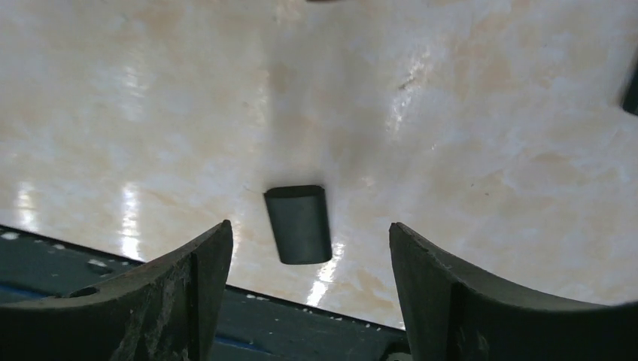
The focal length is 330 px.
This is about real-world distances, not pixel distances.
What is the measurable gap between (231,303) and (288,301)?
0.05m

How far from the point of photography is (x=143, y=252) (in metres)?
0.25

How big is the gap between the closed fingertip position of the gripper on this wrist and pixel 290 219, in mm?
65

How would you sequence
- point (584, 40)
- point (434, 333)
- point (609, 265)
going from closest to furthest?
point (434, 333), point (584, 40), point (609, 265)

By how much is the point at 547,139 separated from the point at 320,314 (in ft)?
0.68

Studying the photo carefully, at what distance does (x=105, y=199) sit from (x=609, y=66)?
31.3 centimetres

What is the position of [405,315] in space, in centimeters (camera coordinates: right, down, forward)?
(3.3, 5.0, 12.2)

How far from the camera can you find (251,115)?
0.19 metres

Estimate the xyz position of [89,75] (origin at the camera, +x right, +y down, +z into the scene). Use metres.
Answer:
(-0.130, -0.061, 0.182)

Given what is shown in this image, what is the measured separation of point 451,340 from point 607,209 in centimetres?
20.4

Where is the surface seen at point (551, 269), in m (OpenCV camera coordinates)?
(0.172, 0.064, 0.238)

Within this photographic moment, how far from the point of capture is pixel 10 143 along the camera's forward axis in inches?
8.06

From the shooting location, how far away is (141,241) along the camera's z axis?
24.1 cm

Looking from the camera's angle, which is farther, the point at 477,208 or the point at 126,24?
the point at 477,208

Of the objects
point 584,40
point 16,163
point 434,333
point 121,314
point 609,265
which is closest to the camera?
point 121,314

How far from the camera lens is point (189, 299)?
0.10m

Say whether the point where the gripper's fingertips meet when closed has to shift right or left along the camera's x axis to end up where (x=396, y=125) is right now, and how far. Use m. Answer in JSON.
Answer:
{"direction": "right", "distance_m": 0.049}

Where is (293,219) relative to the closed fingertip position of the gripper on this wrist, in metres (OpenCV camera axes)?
(-0.013, 0.004, 0.063)

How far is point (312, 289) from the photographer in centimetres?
25.8

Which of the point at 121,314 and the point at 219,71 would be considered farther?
the point at 219,71

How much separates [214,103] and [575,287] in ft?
0.96

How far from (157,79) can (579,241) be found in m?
0.29

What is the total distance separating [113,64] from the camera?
178 mm

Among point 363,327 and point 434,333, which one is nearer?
point 434,333

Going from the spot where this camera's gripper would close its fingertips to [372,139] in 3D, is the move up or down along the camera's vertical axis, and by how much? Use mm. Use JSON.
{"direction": "up", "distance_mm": 46}

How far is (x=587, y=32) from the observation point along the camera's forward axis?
16.1cm

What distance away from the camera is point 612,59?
0.547 ft
